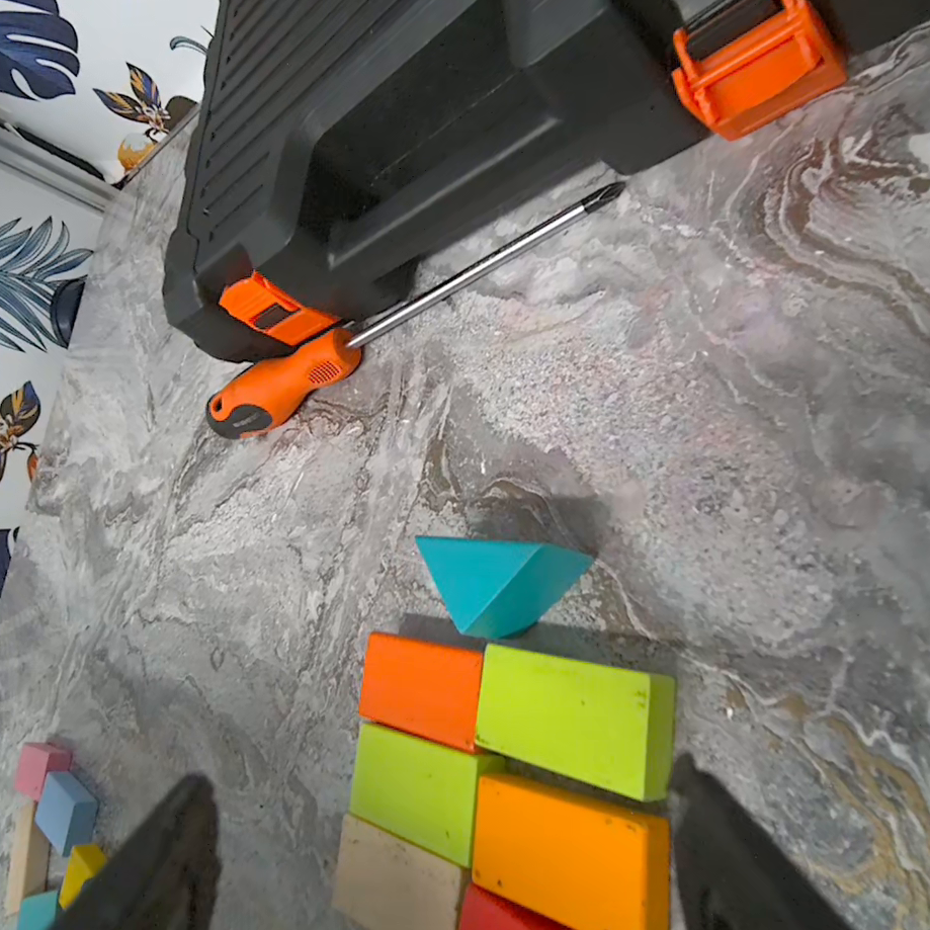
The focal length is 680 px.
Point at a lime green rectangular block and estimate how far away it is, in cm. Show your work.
Pixel: (583, 721)
Opposite edges: (478, 706), (673, 742)
Apparent size = sqrt((673 - 478)^2 + (742 - 706)^2) = 198 px
Actual size: about 6.2 cm
Distance = focal length * actual size / apparent size = 680 * 6.2 / 198 = 21.3 cm
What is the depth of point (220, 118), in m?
0.364
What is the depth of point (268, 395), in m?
0.359
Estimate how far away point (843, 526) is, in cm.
17.5
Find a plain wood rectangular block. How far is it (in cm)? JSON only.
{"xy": [401, 889], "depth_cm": 22.6}
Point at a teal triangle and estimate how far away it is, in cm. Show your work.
Pixel: (502, 581)
Opposite edges: (498, 637), (504, 542)
Apparent size = sqrt((504 - 498)^2 + (637 - 542)^2) = 95 px
Actual size: about 3.2 cm
Distance = focal length * actual size / apparent size = 680 * 3.2 / 95 = 22.9 cm
